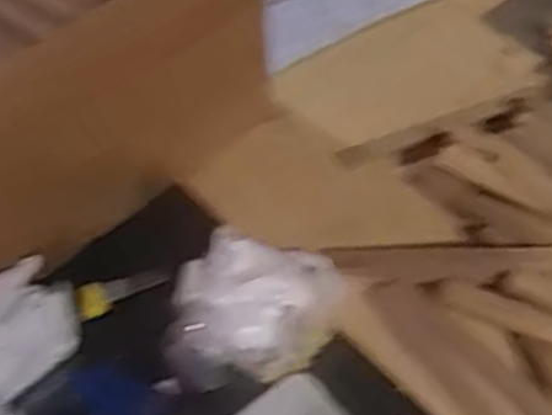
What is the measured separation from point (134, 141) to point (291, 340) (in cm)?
22.8

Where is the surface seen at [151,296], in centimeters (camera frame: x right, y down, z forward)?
(-10.5, 7.4, 74.2)

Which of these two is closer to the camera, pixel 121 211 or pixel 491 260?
pixel 491 260

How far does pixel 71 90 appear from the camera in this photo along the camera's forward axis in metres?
0.698

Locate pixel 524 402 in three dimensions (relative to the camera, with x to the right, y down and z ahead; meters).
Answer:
(0.196, 0.152, 0.690)

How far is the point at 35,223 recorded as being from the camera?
0.770 metres

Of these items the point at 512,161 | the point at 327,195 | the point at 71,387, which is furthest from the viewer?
the point at 327,195

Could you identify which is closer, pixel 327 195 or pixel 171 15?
pixel 171 15

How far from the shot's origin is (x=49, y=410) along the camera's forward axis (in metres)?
0.652

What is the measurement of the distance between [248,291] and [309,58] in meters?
0.354

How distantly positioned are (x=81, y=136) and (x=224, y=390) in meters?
0.244

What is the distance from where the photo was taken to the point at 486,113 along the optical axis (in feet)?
2.893

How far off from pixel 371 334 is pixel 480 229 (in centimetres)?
13.6

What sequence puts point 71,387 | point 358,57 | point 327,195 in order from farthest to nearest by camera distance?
1. point 358,57
2. point 327,195
3. point 71,387

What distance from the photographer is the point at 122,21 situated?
67.1cm

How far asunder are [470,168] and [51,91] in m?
0.360

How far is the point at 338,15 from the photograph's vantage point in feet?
3.338

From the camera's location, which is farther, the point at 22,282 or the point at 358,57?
the point at 358,57

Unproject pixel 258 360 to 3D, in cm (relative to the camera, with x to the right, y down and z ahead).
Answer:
(-1.3, 11.8, 68.6)

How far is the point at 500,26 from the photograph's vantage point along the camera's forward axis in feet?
3.293

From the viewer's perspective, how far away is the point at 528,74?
916 millimetres

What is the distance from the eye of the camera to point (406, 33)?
0.971m

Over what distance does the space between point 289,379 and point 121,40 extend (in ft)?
0.978
